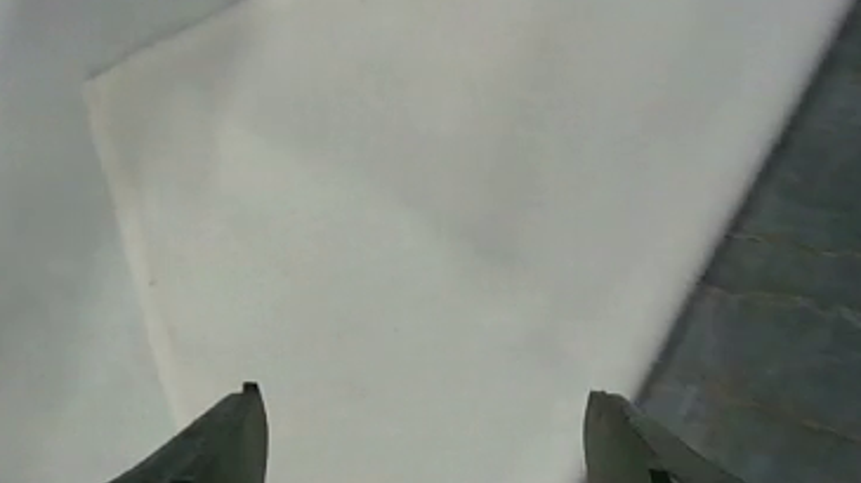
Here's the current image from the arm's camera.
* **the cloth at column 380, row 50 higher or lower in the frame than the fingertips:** higher
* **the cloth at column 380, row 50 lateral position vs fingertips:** 0.015m left
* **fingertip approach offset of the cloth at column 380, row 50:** 0.175m
